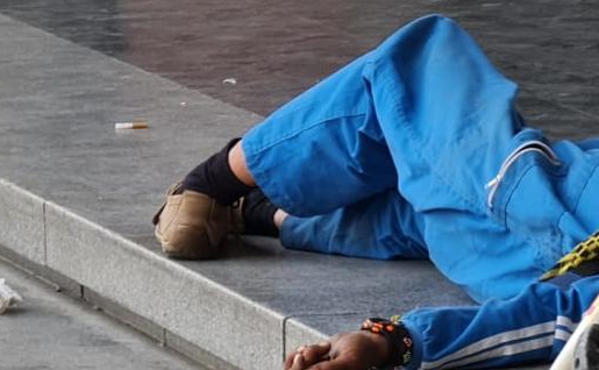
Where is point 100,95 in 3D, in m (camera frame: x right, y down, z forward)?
(-0.61, -0.27, 14.73)

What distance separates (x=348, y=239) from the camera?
10709 millimetres

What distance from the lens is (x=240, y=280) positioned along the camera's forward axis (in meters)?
10.3

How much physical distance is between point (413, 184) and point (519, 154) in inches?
19.5

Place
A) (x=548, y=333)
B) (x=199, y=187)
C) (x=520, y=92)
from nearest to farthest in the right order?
(x=548, y=333) → (x=199, y=187) → (x=520, y=92)

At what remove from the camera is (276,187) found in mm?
10181

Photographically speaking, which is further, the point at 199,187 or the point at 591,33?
the point at 591,33

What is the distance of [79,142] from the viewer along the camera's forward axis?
13.3 metres

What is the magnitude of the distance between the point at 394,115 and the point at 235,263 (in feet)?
2.93

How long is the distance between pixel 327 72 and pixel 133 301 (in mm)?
4442

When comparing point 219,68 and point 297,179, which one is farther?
point 219,68

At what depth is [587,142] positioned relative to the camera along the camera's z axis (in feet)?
31.8

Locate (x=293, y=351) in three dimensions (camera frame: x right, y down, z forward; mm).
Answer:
(-11, 309, 8865)

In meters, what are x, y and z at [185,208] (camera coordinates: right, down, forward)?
(-0.25, 0.05, 10.56)

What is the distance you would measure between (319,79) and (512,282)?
20.0ft

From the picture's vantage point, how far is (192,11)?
18.7 metres

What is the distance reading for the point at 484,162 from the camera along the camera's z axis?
9.56 meters

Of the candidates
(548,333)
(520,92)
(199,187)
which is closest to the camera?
(548,333)

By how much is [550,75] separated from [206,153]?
2.62 metres

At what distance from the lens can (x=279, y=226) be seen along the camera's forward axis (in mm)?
10880

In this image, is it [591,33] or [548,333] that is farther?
[591,33]

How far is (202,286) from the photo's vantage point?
10.4 m

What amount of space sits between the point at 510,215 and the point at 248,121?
4.46 m
